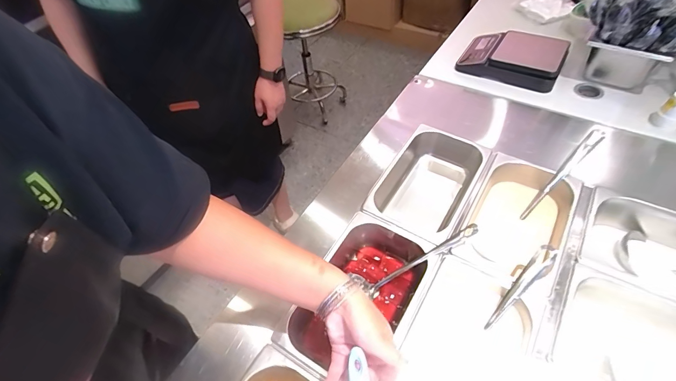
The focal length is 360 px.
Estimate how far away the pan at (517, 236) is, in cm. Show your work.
Edge pixels: (540, 167), (498, 279)
Actual size ≈ 21.0 cm
Size in pixels = sqrt((540 - 498)^2 + (279 - 167)^2) = 120 px
Depth = focal length * actual size / size in pixels = 360 * 21.0 / 120 = 63.0 cm
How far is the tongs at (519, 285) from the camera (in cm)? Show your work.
Edge pixels: (553, 247), (485, 329)
Actual size ≈ 15.7 cm
Size in pixels = sqrt((553 - 485)^2 + (329 - 247)^2) = 107 px
Depth = focal length * actual size / size in pixels = 360 * 15.7 / 107 = 52.8 cm
